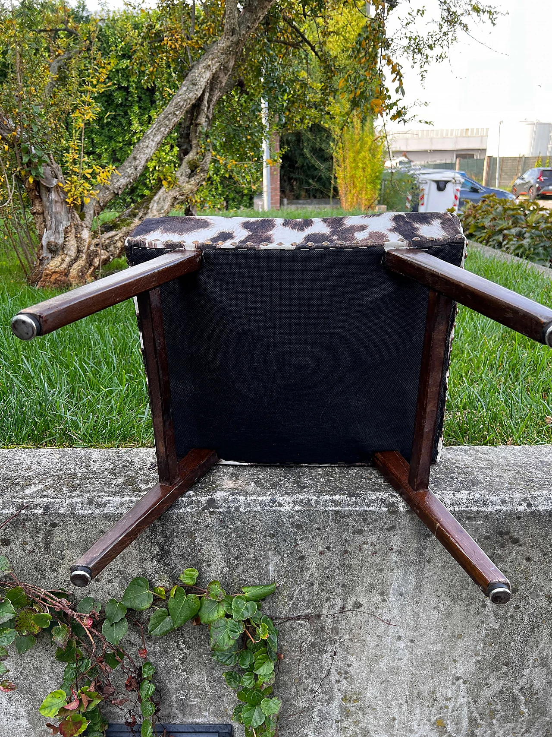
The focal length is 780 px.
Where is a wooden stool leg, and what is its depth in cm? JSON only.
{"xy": [446, 529], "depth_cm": 95.8}
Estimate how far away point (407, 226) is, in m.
0.97
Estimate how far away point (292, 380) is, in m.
1.03
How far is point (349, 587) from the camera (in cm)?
108.7
